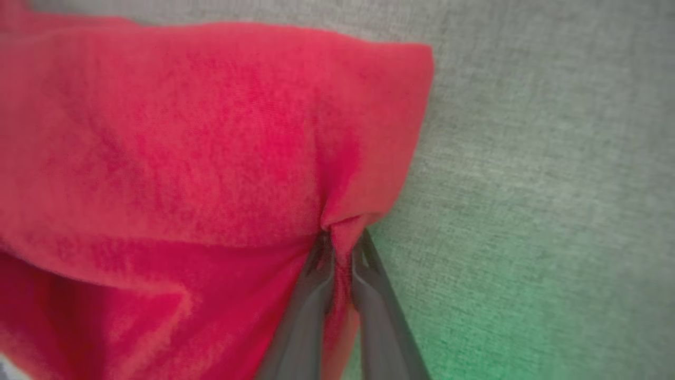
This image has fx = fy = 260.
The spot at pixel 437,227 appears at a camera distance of 89 mm.
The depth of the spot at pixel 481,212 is 86 mm.
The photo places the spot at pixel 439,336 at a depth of 89 mm.
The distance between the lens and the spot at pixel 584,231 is 78 mm.
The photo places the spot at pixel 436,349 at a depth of 89 mm.
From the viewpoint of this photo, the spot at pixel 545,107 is 81 mm away.
